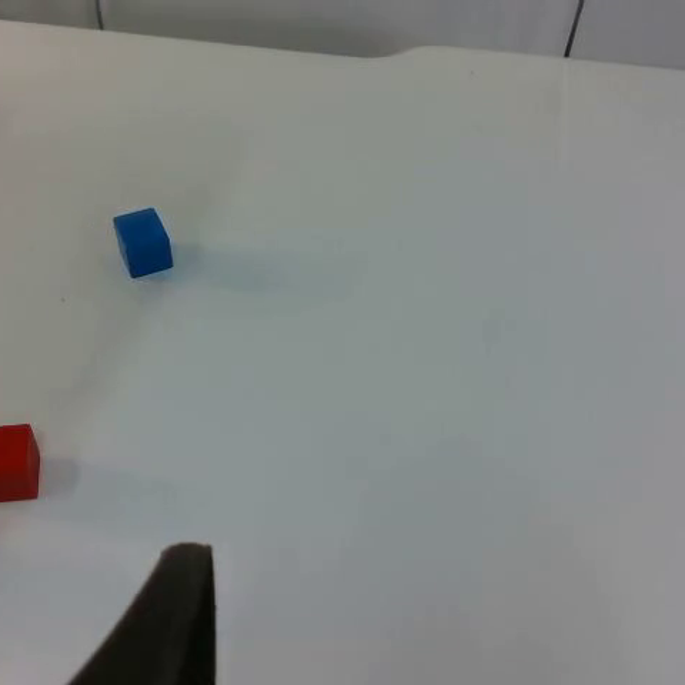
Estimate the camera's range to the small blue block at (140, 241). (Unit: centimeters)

53.3 cm

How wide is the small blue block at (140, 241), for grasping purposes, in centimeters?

3.1 cm

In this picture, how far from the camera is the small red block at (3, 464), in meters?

0.427 m

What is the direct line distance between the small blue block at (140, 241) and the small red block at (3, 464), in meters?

0.172 m

